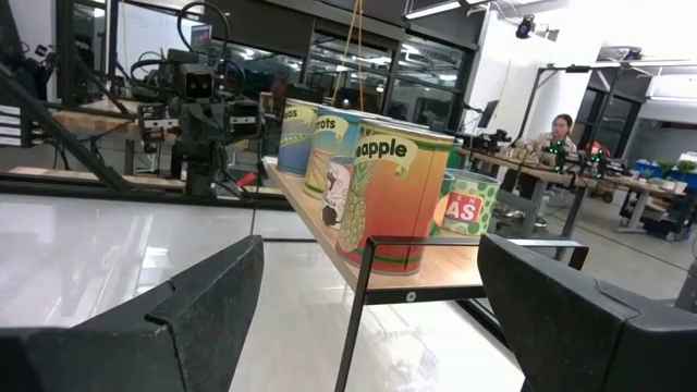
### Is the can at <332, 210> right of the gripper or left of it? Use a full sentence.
In this image, the can at <332, 210> sits on the gripper's left.

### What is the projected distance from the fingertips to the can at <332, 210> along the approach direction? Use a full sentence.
Measured along the approach axis, the fingertips are short of the can at <332, 210> by 21.8 centimeters.

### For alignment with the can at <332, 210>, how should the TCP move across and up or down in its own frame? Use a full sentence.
To line the gripper up with the can at <332, 210> in its own frame, it should move 2.8 centimeters to the left and 7.6 centimeters down.

